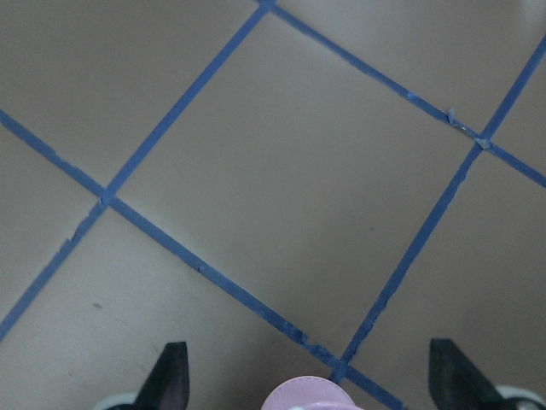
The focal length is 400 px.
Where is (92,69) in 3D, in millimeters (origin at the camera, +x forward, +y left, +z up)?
(372, 172, 129)

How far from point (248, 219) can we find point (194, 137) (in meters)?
0.09

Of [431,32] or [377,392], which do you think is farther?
[431,32]

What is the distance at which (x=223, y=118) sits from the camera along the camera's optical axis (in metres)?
0.36

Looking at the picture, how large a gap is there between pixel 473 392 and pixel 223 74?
334 mm

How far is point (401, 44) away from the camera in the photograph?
388mm

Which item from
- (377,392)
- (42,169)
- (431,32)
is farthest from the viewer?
(431,32)

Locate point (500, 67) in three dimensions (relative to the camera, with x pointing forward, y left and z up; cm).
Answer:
(38.5, -22.0, 13.5)

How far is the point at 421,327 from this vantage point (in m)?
0.33

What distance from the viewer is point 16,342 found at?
0.32 metres

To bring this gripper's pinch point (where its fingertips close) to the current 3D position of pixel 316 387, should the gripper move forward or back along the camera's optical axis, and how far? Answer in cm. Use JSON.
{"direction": "forward", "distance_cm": 12.1}

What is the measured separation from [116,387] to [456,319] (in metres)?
0.28

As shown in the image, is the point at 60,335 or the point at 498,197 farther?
the point at 498,197

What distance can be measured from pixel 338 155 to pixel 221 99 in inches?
4.73

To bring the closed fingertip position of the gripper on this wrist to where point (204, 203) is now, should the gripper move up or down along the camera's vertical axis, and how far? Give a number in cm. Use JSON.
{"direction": "up", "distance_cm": 6.0}

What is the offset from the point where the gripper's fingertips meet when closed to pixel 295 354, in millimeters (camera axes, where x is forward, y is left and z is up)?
(160, -4, -62)

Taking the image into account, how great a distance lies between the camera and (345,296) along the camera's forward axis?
13.05 inches

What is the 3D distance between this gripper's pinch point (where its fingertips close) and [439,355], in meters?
0.05

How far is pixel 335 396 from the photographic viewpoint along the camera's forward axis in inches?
10.56

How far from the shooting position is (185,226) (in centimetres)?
34.1

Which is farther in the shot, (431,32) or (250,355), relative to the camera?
(431,32)

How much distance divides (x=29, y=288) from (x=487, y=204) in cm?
40.0

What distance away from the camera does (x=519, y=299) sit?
335mm

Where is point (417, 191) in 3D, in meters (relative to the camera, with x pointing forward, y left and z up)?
(0.354, -0.127, 0.013)

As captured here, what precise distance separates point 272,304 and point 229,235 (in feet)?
0.23

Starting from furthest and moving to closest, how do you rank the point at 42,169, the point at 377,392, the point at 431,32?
the point at 431,32 > the point at 42,169 > the point at 377,392

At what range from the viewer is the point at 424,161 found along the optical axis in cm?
36.1
